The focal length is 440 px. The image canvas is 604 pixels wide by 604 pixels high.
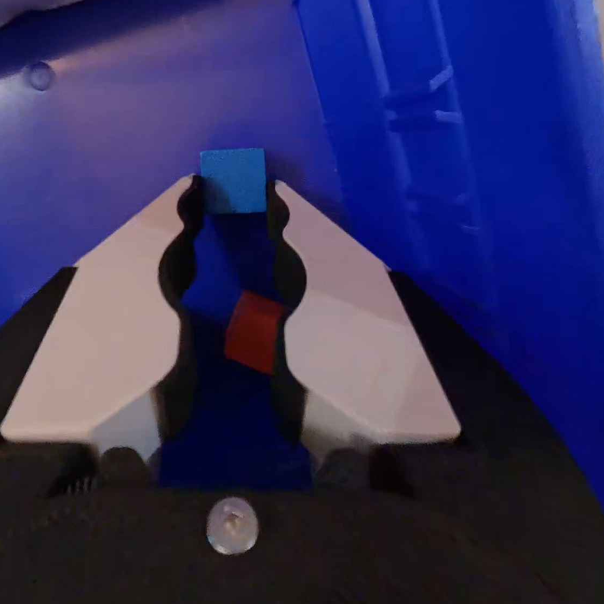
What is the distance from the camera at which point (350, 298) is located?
91mm

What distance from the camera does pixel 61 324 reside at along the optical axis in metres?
0.077

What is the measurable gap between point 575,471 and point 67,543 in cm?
6.6

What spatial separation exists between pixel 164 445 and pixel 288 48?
14.0 cm

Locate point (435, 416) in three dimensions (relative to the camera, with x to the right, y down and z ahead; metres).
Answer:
(0.019, 0.016, 0.074)

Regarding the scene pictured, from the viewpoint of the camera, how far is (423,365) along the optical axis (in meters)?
0.081

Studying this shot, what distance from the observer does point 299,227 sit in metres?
0.109

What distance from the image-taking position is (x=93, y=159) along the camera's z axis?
140mm

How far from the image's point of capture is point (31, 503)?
5.6cm

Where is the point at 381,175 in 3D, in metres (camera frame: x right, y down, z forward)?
(0.022, -0.038, 0.124)

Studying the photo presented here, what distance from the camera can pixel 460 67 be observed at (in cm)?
7.6

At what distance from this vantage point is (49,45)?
0.125 m

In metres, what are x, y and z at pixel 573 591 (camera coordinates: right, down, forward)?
(0.029, 0.031, 0.060)

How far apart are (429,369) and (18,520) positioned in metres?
0.063

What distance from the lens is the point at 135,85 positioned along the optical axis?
0.438ft
